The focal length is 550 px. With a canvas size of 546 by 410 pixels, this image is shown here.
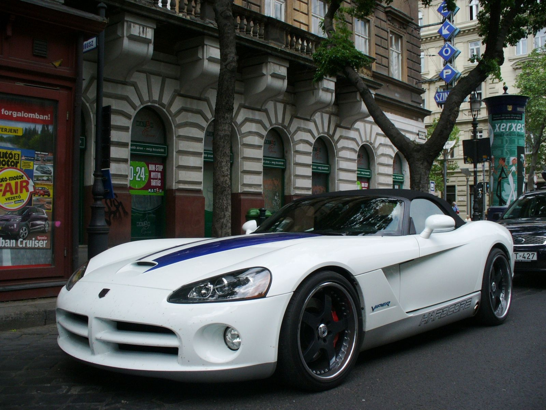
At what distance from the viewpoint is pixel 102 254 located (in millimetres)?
4434

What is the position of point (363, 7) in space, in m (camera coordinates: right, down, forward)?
(2.40, -5.25, 14.59)

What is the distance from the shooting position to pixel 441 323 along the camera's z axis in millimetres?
4602

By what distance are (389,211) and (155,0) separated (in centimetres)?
950

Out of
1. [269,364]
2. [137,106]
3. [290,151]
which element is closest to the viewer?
[269,364]

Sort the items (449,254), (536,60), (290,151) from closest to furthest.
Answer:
1. (449,254)
2. (290,151)
3. (536,60)

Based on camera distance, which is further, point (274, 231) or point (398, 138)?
point (398, 138)

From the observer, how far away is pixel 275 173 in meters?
17.2

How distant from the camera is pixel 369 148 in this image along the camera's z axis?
21.3m

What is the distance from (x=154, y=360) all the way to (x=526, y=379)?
250cm

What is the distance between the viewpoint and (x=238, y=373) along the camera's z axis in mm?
3020

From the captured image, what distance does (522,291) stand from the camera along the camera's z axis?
27.3 feet

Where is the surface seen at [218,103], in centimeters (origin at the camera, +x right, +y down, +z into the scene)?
(-89, -166, 899)

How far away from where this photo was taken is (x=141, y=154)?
43.3ft

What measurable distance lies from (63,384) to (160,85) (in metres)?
10.6

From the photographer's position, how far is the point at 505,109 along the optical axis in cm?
1825

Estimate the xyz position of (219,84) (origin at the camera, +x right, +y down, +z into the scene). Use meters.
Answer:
(-0.89, -2.00, 9.10)

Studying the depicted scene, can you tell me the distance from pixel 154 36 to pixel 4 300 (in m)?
7.99

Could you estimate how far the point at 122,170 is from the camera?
1241 cm

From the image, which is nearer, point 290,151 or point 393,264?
point 393,264

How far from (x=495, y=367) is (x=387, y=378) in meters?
0.91

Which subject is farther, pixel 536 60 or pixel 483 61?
pixel 536 60

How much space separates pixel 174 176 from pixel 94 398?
34.7 feet
